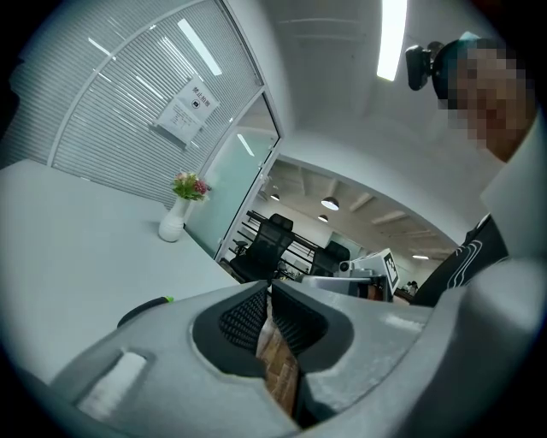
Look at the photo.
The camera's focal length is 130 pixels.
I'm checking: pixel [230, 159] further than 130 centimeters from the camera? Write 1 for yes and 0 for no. 1
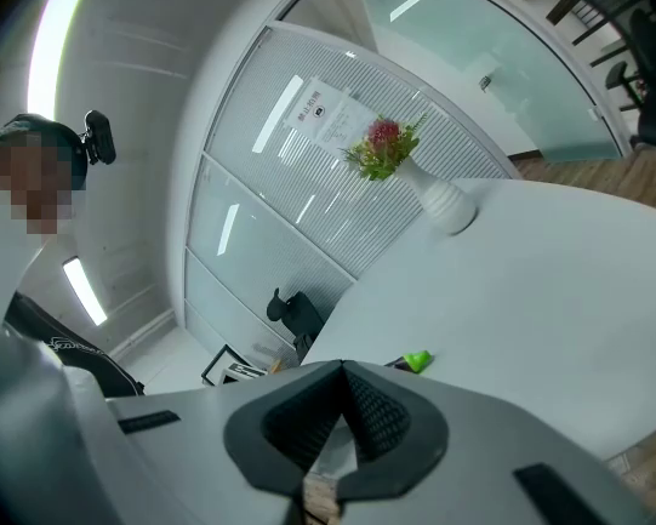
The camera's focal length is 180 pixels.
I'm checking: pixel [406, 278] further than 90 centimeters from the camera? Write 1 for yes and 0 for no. 0
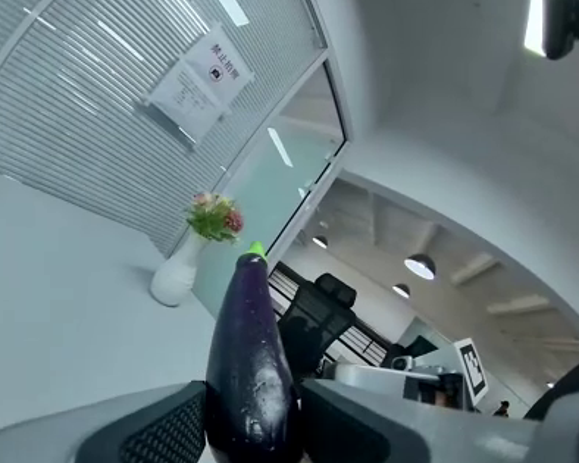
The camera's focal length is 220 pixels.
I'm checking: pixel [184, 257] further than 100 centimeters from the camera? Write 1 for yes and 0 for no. 0
